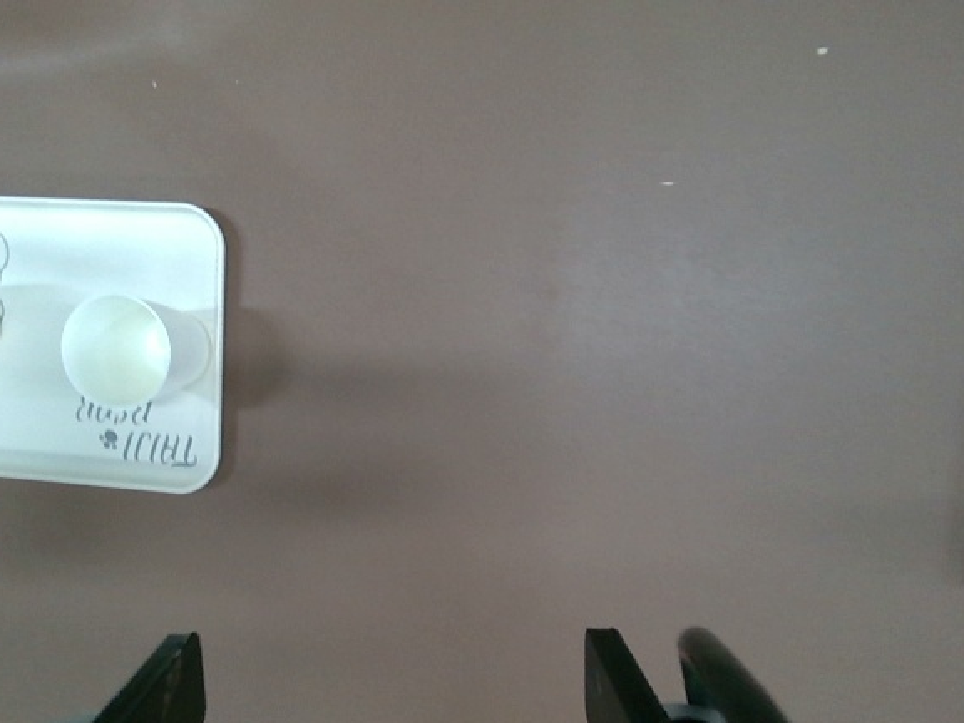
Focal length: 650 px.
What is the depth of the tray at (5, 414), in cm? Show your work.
Physical size ≈ 22.4 cm
Opposite edges: (52, 481), (63, 200)
Apparent size = √((63 − 52)² + (481 − 200)²) = 281 px
Distance from the camera = focal length × physical size / apparent size = 650 × 22.4 / 281 = 51.8 cm
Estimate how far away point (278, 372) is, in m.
0.49
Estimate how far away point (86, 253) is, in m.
0.50
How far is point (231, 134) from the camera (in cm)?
47.9
